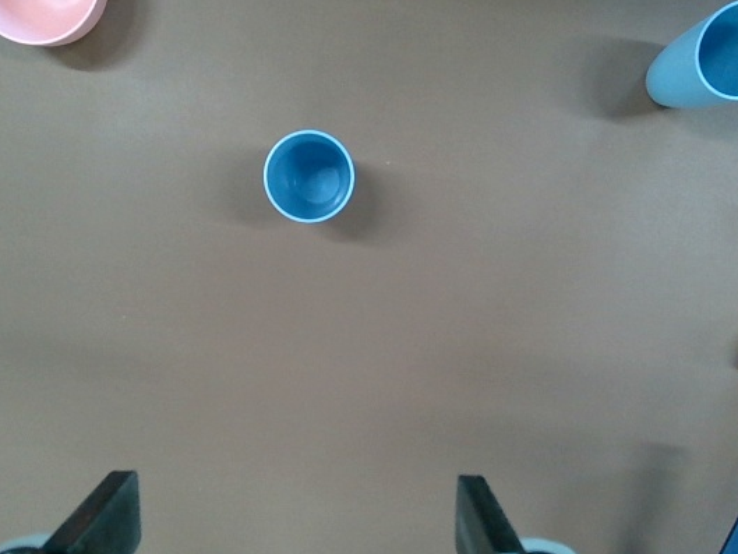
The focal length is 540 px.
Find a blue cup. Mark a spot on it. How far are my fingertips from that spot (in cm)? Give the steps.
Where the fingertips would meet: at (302, 487), depth: about 16.4 cm
Blue cup: at (723, 59), depth: about 50.7 cm
Forward = object depth - fingertip depth = 50.7 - 16.4 = 34.3 cm
Right of the fingertips: about 37.5 cm
Down from the fingertips: about -27.9 cm
Distance = sqrt(forward^2 + right^2 + down^2) = sqrt(34.3^2 + 37.5^2 + (-27.9)^2) = 58.0 cm
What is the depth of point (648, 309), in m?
0.581
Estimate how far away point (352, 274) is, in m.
0.587
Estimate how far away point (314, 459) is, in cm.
62.6
